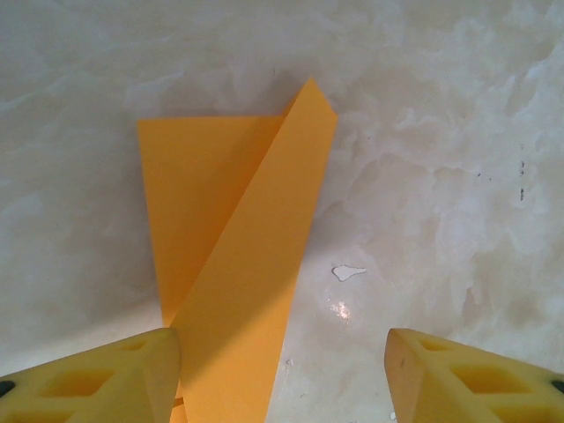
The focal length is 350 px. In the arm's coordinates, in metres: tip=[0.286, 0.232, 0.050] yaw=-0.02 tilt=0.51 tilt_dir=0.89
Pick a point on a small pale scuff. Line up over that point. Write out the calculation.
Small pale scuff: at (344, 272)
Where the gripper would land: (256, 312)
Error right in the image ≈ 0.044 m
Error up in the image ≈ 0.007 m
Image right, in the arm's axes = (cos(yaw), sin(yaw)) = (cos(-0.02), sin(-0.02)) = (1.000, -0.020)
Image up, in the arm's axes = (-sin(yaw), cos(yaw)) = (0.020, 1.000)
Move = error right × image right + error up × image up = 0.044 × (1.000, -0.020) + 0.007 × (0.020, 1.000) = (0.044, 0.006) m
Goal = tip + move = (0.286, 0.232) + (0.044, 0.006) = (0.330, 0.238) m
Distance to move = √(0.044² + 0.006²) = 0.044 m
Lined up already (within 0.02 m)? 0.044 ≥ 0.02, so no
